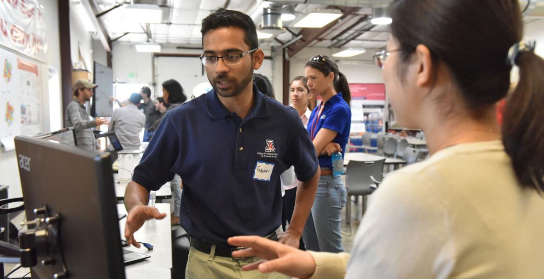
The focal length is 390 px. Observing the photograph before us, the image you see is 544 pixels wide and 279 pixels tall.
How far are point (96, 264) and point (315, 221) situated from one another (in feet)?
7.78

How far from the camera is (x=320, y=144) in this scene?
2807mm

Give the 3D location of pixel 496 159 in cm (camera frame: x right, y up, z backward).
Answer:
(36, -3, -63)

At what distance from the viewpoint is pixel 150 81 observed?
11.9m

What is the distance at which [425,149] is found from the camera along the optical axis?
7.23 m

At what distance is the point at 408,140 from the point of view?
27.2ft

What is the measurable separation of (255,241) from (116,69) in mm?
11951

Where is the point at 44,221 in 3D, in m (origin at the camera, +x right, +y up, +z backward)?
(-0.45, -0.16, -0.77)

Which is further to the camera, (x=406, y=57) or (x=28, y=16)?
(x=28, y=16)

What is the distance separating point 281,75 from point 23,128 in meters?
8.88

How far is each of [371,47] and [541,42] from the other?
607cm

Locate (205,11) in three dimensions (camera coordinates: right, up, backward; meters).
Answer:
(-1.42, 2.73, -8.36)

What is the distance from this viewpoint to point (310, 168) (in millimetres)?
1640

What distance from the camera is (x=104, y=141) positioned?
10.4 metres

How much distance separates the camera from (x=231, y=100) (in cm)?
148

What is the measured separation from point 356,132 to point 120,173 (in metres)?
10.4

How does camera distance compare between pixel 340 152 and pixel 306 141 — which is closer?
pixel 306 141

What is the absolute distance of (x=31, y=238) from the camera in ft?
2.42

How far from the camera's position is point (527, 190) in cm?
64

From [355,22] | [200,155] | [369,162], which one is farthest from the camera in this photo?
[355,22]

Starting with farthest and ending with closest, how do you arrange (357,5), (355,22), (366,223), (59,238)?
(355,22) → (357,5) → (59,238) → (366,223)

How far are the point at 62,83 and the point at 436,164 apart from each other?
726 cm

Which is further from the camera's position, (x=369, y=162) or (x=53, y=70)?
(x=53, y=70)
